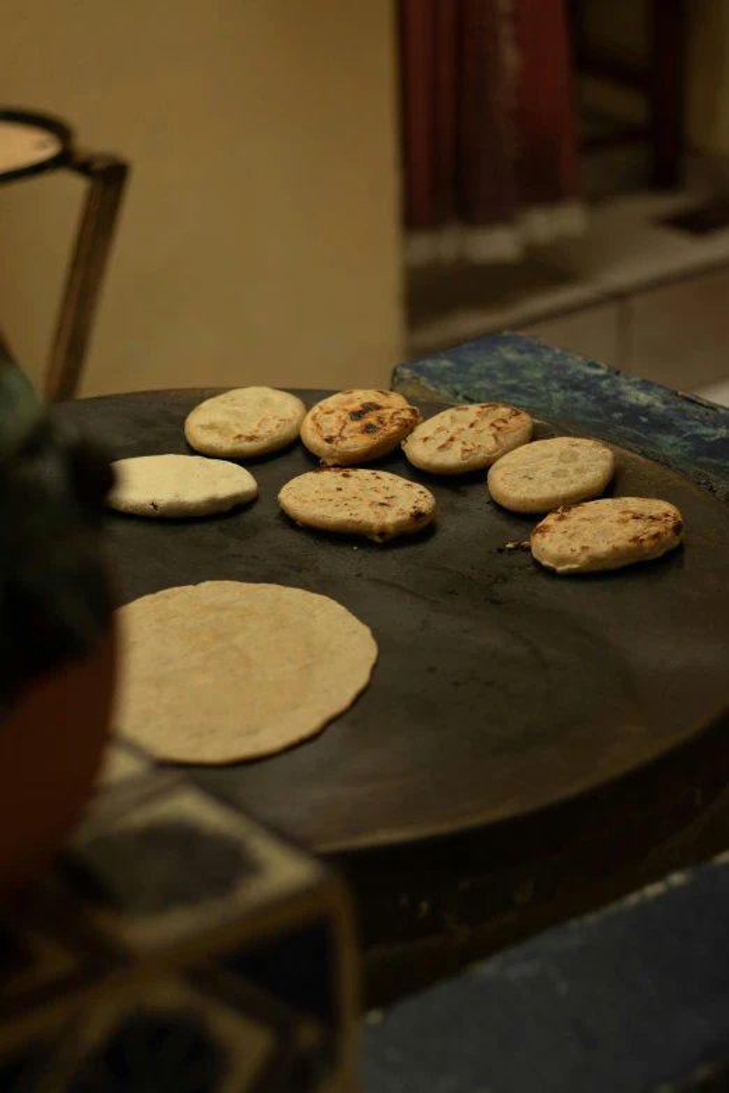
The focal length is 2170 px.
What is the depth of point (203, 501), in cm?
150.7
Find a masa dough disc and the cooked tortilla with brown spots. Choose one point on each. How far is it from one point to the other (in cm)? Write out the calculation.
Masa dough disc: pixel (467, 437), depth: about 159.0 cm
Cooked tortilla with brown spots: pixel (606, 533), depth: about 144.7 cm
Offset in the image plane: about 11.2 cm
Depth offset = 159.0 - 144.7 = 14.3 cm
Straight-line distance = sqrt(offset in the image plane^2 + depth offset^2) = sqrt(11.2^2 + 14.3^2) = 18.2 cm
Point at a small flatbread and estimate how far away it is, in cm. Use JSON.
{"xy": [236, 670], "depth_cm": 133.9}
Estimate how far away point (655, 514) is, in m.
1.470
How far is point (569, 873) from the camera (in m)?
1.242
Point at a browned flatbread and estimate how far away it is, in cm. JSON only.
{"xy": [358, 503], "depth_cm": 150.5}
